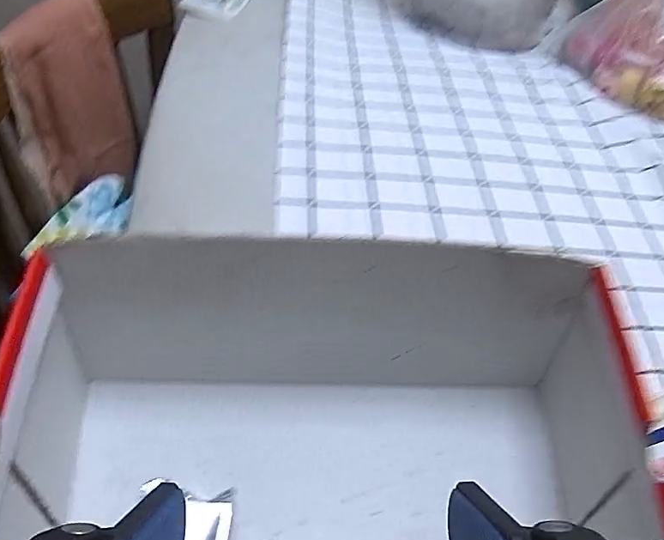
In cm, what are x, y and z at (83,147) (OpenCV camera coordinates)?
(-31.1, -16.0, 76.0)

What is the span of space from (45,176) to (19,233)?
0.086 metres

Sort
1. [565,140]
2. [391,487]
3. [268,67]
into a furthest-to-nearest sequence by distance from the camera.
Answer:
1. [268,67]
2. [565,140]
3. [391,487]

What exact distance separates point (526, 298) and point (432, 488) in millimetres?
112

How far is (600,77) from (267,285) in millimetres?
525

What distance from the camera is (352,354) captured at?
1.143 ft

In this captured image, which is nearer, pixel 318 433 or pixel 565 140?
pixel 318 433

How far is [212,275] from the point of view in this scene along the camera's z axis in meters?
0.307

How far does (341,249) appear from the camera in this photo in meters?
0.300

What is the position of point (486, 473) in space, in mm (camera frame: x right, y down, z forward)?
(86, 110, 333)

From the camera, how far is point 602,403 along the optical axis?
0.286m

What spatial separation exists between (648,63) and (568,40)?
0.099 metres

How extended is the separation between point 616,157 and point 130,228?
17.51 inches

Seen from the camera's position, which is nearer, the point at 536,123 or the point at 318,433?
the point at 318,433

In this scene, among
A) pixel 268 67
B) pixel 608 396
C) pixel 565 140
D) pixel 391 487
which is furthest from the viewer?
pixel 268 67

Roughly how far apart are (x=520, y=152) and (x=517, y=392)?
0.268 metres

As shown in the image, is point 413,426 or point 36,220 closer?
point 413,426

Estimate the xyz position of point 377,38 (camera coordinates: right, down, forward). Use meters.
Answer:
(0.053, -0.268, 0.706)

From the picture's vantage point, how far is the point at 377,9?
771 millimetres

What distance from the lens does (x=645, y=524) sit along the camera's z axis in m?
0.228

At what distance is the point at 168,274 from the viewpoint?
0.304 metres

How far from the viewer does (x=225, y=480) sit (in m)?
0.321

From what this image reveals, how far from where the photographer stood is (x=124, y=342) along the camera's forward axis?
1.100ft
